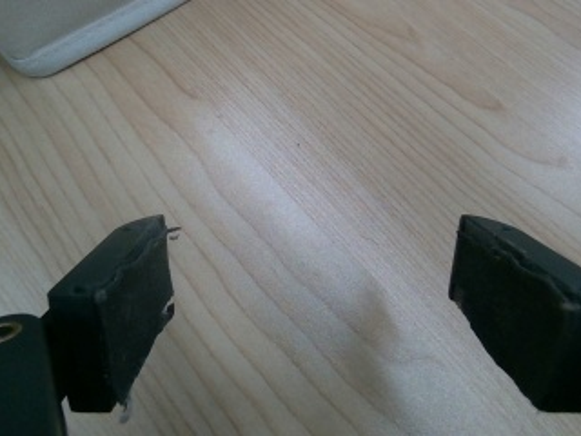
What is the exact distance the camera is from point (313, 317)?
0.14 meters

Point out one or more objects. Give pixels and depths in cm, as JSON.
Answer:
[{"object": "bin", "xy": [59, 35], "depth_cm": 15.6}]

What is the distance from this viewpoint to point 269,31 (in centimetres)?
17.6

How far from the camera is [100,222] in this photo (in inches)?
5.58

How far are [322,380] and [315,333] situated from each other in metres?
0.01

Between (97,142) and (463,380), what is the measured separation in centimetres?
15.9

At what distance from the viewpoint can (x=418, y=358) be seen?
13.4cm

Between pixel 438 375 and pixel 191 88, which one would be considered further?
pixel 191 88

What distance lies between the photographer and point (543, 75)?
0.587 feet

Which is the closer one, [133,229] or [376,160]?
[133,229]

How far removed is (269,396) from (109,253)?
0.254 ft

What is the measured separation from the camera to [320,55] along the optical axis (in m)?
0.17

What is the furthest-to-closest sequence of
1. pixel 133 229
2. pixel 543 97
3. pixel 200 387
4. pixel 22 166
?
pixel 543 97
pixel 22 166
pixel 200 387
pixel 133 229

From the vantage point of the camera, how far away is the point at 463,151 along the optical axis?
0.16 m

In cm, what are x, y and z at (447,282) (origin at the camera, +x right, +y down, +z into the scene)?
(5.7, 2.3, 14.4)

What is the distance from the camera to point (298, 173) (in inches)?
6.06

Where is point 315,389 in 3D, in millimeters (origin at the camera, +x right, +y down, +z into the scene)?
(8, 56, 129)

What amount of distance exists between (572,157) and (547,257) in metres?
0.12
